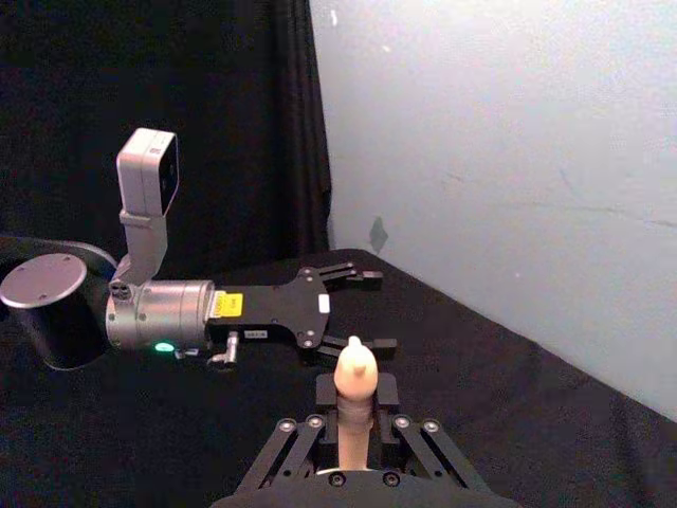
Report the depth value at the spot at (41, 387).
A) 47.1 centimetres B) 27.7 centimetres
A) 47.1 centimetres
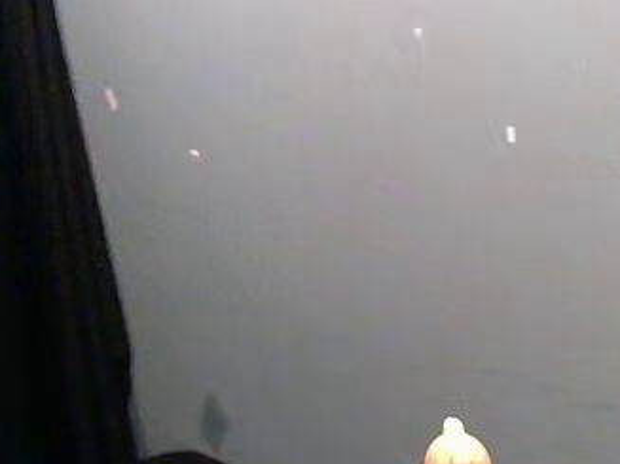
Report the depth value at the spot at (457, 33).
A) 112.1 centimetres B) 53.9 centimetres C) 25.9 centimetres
B) 53.9 centimetres
